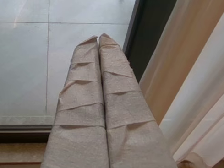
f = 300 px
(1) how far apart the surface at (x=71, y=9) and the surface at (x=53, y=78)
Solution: About 0.49 metres.
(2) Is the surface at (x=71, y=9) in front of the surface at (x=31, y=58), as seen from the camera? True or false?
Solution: false
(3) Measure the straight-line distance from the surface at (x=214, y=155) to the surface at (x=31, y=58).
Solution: About 0.90 metres.
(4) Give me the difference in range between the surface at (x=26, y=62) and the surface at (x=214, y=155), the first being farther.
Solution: Just about 0.28 metres.
